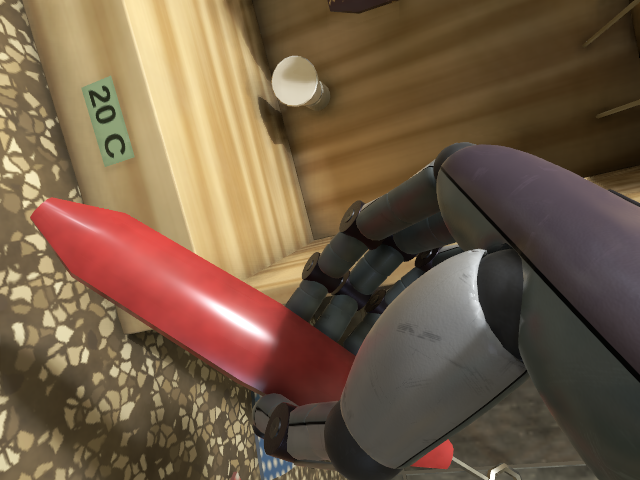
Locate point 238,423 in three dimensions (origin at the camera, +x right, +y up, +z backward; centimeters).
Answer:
(-9.0, -20.3, -46.6)

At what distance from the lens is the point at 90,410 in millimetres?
295

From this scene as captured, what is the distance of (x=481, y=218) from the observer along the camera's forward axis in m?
0.093

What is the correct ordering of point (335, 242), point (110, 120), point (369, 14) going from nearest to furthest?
point (335, 242) < point (110, 120) < point (369, 14)

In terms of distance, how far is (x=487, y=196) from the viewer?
94 mm

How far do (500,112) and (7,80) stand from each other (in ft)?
1.585

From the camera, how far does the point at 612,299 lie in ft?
0.197

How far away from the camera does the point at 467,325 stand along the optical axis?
0.079 metres

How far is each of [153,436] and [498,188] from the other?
1.157ft

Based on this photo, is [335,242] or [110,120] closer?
[335,242]

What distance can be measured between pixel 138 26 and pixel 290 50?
0.285 m

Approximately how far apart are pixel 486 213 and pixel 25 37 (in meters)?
0.366

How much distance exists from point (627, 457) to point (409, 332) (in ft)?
0.129

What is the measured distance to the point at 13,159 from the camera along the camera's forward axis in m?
0.282

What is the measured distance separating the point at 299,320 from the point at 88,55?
0.865 ft

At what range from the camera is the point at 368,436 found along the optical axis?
9.6 cm

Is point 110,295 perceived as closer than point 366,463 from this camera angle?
No

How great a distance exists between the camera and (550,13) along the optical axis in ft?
1.557

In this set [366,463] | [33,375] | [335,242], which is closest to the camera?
[366,463]

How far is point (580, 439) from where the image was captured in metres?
0.061

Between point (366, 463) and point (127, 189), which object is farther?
point (127, 189)

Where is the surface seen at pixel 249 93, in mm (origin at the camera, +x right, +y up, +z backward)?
(-80, 167, -480)

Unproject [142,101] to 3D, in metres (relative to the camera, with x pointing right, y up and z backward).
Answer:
(-0.127, 0.099, -0.301)
